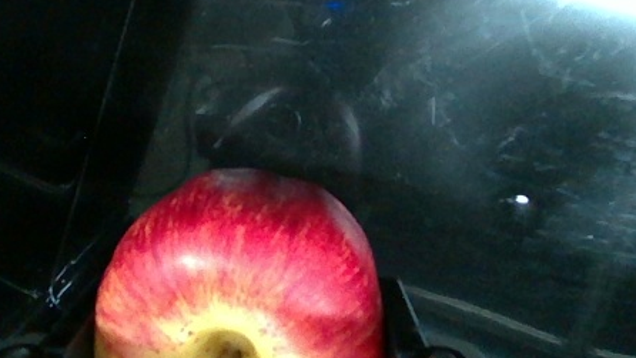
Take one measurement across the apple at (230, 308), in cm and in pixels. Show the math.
Real span ≈ 6.7 cm
Edges: (96, 308), (381, 308)
Span in the image = 381 − 96 = 285 px
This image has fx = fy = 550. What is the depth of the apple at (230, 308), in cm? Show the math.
Distance from the camera = focal length × real span ÷ span in the image = 550 × 6.7 ÷ 285 = 12.9 cm
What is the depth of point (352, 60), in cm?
18.8
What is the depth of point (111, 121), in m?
0.203
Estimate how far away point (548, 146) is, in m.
0.186
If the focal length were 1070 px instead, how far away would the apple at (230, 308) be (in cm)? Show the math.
Distance from the camera = focal length × real span ÷ span in the image = 1070 × 6.7 ÷ 285 = 25.2 cm
